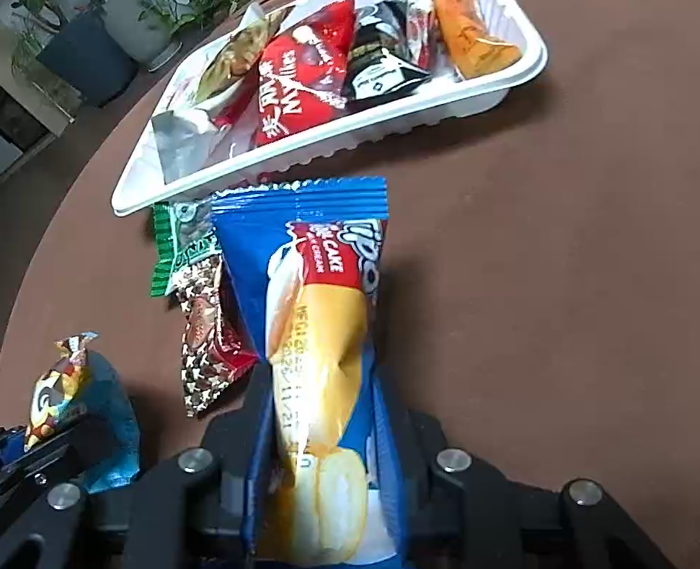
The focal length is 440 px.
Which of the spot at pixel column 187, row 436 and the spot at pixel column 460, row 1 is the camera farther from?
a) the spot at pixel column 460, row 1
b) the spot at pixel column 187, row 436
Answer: a)
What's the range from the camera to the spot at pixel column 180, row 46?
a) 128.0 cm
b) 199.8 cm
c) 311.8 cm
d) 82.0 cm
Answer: b)
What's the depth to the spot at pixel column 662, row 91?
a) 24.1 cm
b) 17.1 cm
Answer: b)
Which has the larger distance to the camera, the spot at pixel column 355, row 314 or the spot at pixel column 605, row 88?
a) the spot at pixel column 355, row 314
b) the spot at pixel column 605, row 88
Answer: b)
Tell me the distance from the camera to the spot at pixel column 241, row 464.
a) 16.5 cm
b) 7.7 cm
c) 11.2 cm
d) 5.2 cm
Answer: b)
